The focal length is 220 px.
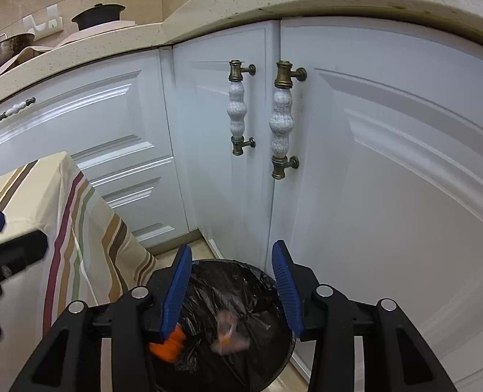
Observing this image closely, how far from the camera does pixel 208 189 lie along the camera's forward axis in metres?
0.55

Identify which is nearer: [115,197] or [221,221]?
[221,221]

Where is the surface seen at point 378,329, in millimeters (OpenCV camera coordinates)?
(49, 47, 58)

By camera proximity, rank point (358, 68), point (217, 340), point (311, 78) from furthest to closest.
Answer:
point (217, 340) > point (311, 78) > point (358, 68)

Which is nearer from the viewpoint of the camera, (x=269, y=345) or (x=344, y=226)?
(x=344, y=226)

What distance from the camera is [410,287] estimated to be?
0.446 ft

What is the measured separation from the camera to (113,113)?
46.8cm

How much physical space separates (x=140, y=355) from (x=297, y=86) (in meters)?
0.22

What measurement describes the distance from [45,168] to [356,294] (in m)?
0.47

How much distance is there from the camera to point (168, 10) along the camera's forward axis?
2.237 ft

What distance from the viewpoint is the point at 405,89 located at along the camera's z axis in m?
0.10

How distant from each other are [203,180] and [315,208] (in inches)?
14.77

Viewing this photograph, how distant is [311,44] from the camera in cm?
15.3

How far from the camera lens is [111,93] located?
43.8cm

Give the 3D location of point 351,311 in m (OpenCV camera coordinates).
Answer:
(0.042, 0.043, 0.068)

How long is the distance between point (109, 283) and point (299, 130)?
0.34m

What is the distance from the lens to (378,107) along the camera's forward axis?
129 mm
